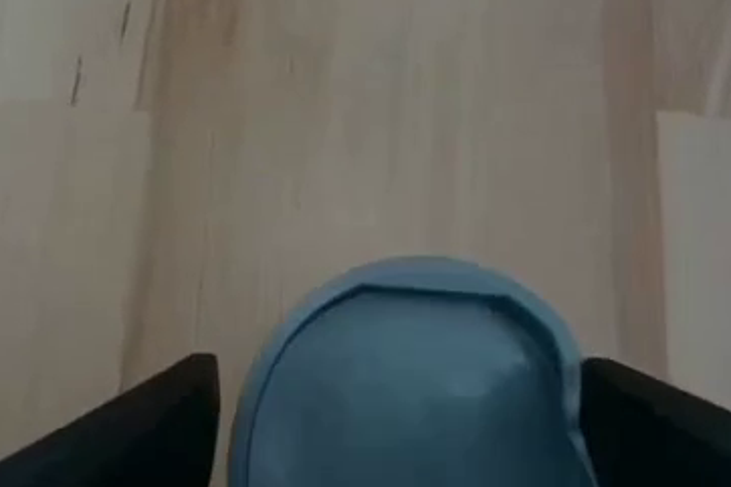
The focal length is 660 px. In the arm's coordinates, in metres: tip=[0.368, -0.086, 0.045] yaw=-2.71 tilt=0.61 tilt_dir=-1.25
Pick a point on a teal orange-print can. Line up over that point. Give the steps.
Teal orange-print can: pixel (410, 447)
Where the gripper would land: (413, 395)
Error right in the image ≈ -0.001 m
Error up in the image ≈ -0.009 m
Image right, in the arm's axes = (cos(yaw), sin(yaw)) = (cos(-2.71), sin(-2.71)) = (-0.908, -0.418)
Image up, in the arm's axes = (-sin(yaw), cos(yaw)) = (0.418, -0.908)
Move = error right × image right + error up × image up = -0.001 × (-0.908, -0.418) + (-0.009) × (0.418, -0.908) = (-0.003, 0.009) m
Target = tip + move = (0.368, -0.086) + (-0.003, 0.009) = (0.365, -0.077) m
Distance to move = √((-0.003)² + 0.009²) = 0.009 m
Lined up already (within 0.02 m)? 0.009 < 0.02, so yes
